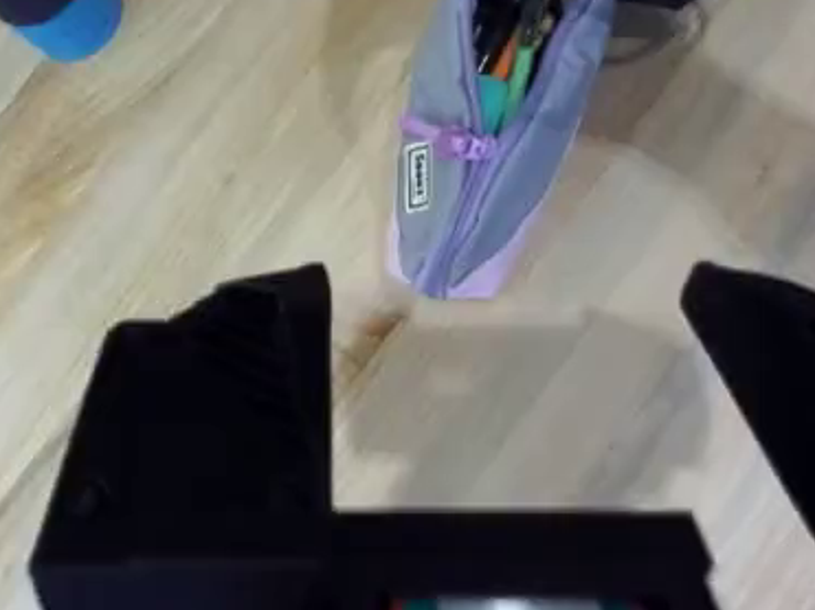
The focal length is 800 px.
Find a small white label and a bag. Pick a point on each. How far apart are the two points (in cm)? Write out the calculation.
Small white label: at (416, 152), depth ≈ 45.2 cm
Bag: at (475, 170), depth ≈ 40.6 cm
Offset across the image ≈ 2.8 cm
Depth offset = 45.2 - 40.6 = 4.6 cm
Straight-line distance = sqrt(offset across the image^2 + depth offset^2) = sqrt(2.8^2 + 4.6^2) = 5.4 cm
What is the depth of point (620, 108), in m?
0.489
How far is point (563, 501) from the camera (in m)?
0.450
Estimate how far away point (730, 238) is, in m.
0.461
